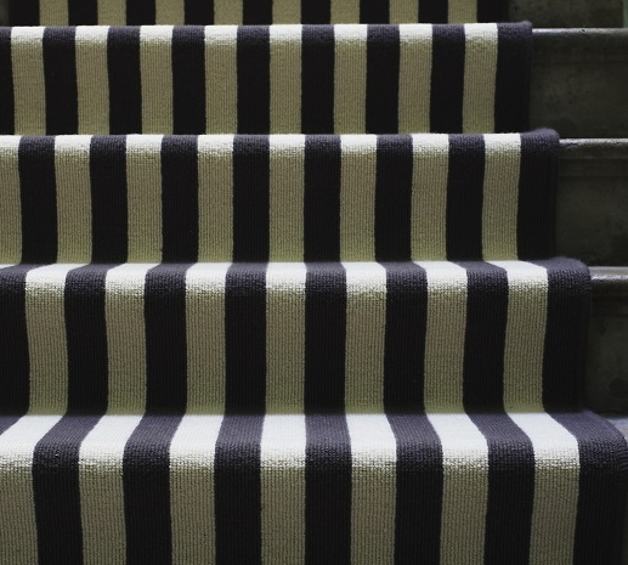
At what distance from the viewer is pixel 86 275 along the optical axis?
133 centimetres

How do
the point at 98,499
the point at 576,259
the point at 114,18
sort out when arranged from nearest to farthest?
the point at 98,499, the point at 576,259, the point at 114,18

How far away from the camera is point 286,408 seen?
1.33 m

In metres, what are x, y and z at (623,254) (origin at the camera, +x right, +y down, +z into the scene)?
(0.52, -0.05, 1.50)

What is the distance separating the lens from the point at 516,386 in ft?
4.37

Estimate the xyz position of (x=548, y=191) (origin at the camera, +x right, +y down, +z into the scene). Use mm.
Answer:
(386, -150, 1473)

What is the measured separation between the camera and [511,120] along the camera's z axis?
1.66 metres

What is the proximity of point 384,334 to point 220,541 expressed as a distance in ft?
1.25

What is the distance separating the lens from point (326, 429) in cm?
124

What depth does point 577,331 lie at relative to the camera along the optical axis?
4.32ft

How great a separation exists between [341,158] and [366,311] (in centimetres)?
30

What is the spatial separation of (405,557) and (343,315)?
13.9 inches

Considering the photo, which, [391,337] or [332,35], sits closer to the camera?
[391,337]

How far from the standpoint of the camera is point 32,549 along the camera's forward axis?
116 centimetres

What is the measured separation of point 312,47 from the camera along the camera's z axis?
166cm

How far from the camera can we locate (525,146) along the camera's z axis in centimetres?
148

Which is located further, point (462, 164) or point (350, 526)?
point (462, 164)

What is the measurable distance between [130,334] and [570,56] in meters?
0.96

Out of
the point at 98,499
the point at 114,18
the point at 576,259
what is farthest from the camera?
the point at 114,18

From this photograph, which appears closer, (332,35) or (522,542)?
(522,542)

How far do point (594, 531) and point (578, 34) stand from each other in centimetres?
94

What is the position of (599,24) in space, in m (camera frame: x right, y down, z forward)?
(0.60, -0.54, 1.87)

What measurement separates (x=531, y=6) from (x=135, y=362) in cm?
115
